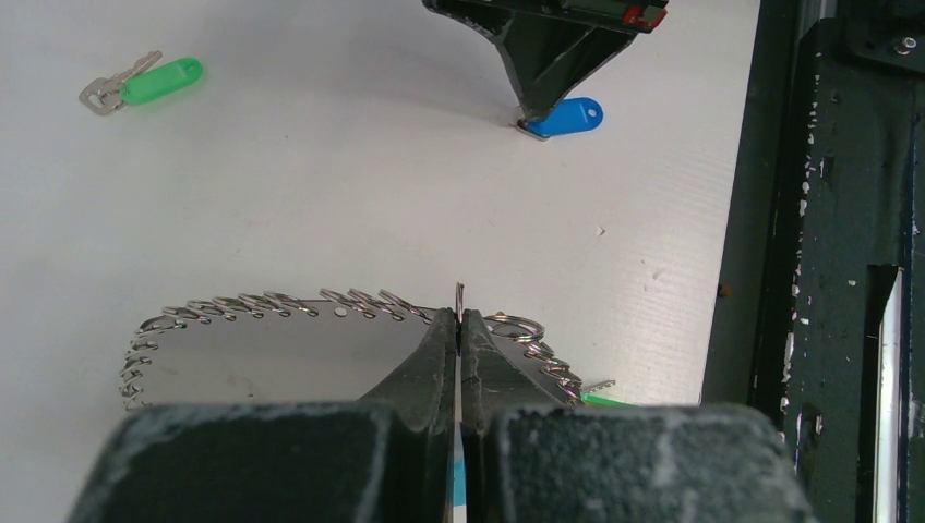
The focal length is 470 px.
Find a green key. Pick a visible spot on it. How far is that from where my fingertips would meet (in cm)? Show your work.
Where the fingertips would meet: pixel (459, 320), depth ≈ 14.9 cm
Green key: pixel (178, 73), depth ≈ 28.0 cm
Forward = object depth - fingertip depth = 28.0 - 14.9 = 13.1 cm
Right of the fingertips ≈ -17.1 cm
Down from the fingertips ≈ -13.3 cm
Straight-line distance = √(forward² + right² + down²) = √(13.1² + (-17.1)² + (-13.3)²) = 25.3 cm
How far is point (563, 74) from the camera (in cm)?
24.0
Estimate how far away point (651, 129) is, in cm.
28.8
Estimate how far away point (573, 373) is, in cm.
24.2
